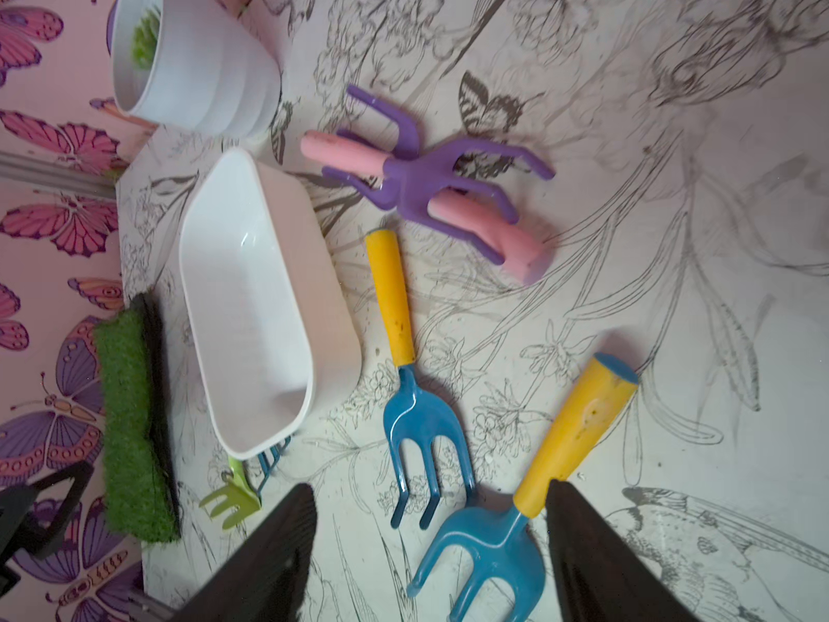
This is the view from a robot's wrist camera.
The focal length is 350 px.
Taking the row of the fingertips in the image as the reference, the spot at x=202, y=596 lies below it.
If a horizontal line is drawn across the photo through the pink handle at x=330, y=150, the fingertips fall below it.
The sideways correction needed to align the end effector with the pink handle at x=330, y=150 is 0.084 meters left.
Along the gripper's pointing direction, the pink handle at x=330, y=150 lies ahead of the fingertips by 0.246 meters.
